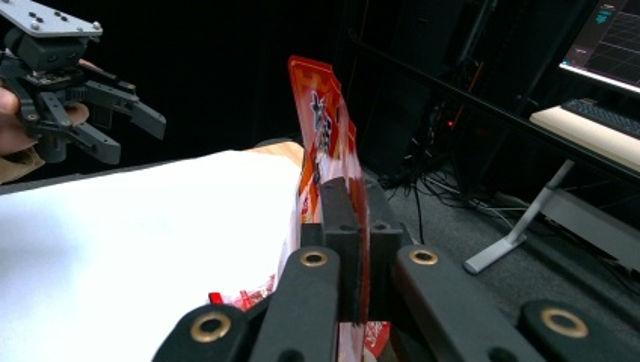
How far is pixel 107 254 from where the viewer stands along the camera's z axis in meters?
0.449

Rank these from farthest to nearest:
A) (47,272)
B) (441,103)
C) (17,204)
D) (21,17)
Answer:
(441,103) → (17,204) → (47,272) → (21,17)

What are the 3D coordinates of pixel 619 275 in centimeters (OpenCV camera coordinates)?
(153.5, 48.3, 167.0)

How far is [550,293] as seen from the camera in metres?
1.490

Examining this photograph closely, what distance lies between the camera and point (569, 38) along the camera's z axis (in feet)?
4.327

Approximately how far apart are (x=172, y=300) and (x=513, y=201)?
2110 millimetres

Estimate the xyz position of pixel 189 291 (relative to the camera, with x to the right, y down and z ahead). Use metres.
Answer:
(-0.171, 0.146, 0.429)

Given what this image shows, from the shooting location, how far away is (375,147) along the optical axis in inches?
71.65

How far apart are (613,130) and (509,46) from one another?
0.751 metres

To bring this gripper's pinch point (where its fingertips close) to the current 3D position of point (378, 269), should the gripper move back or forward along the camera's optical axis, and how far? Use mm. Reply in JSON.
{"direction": "back", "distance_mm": 37}

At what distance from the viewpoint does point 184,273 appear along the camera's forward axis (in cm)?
44.9

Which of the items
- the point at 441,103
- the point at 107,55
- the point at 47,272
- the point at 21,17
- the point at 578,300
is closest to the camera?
the point at 21,17

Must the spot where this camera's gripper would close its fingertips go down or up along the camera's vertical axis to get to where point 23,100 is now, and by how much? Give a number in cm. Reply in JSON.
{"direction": "up", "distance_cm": 7.8}

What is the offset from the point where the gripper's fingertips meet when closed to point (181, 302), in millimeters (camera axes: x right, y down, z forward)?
(-184, 148, 304)

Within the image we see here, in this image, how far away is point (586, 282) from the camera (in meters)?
1.591

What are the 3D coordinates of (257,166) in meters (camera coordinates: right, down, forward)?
(-0.130, -0.030, 0.685)

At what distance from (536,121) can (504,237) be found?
0.828 meters

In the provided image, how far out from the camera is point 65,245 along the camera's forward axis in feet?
1.466

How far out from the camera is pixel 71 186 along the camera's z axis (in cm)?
53.4

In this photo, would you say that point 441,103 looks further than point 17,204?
Yes

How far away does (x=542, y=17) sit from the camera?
56.03 inches

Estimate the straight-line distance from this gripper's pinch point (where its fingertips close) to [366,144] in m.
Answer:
1.752

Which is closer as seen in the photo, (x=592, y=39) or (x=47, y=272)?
(x=47, y=272)

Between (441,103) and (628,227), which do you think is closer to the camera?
(628,227)

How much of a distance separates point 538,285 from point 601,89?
911 mm

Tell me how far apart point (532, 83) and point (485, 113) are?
50.9cm

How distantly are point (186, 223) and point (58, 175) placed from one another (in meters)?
0.977
